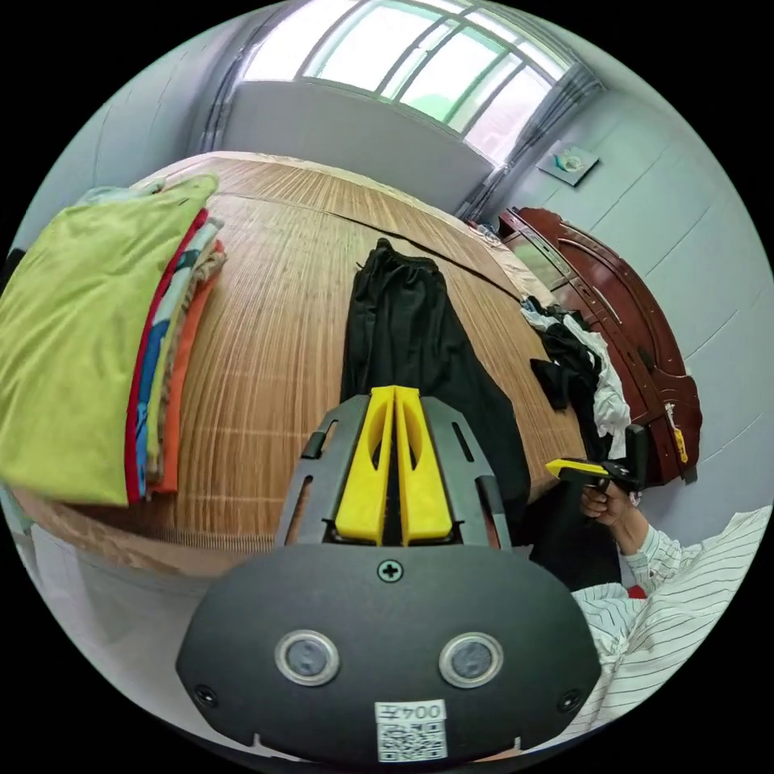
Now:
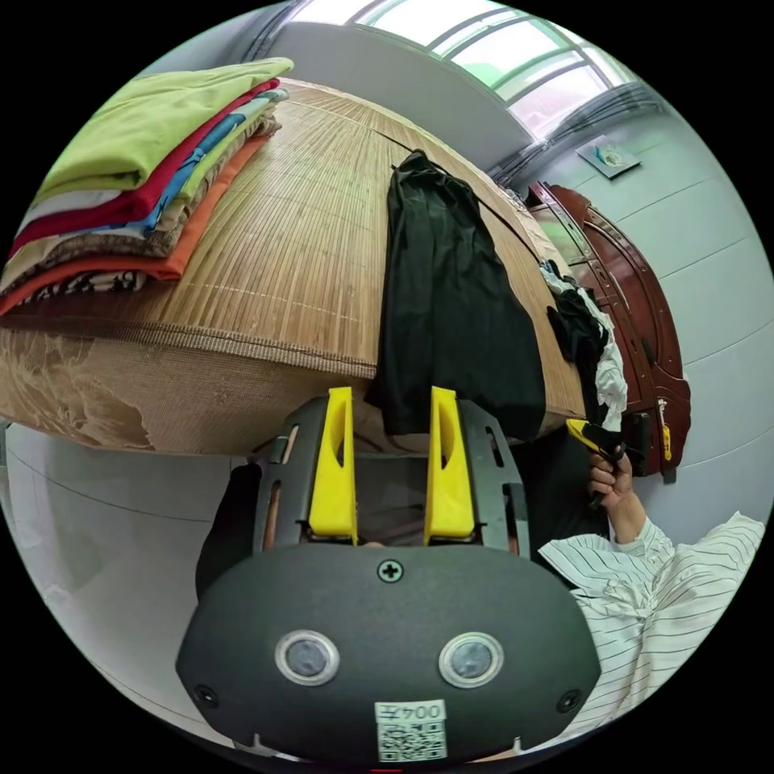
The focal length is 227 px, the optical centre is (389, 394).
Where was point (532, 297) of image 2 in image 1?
[512, 356]
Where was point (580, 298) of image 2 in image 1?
[565, 330]
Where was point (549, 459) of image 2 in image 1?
[550, 517]
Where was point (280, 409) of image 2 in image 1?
hidden
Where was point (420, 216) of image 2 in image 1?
[376, 333]
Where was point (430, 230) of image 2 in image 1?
[388, 347]
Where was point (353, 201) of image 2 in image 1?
[306, 340]
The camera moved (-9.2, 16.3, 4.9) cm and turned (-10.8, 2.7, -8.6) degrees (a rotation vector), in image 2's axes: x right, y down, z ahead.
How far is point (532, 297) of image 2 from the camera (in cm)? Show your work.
Same point in image 1: (512, 356)
Lens distortion: too large to triangulate
Depth ≈ 77.1 cm
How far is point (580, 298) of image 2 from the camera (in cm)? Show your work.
Same point in image 1: (565, 330)
Lens distortion: too large to triangulate
Depth ≈ 101.3 cm
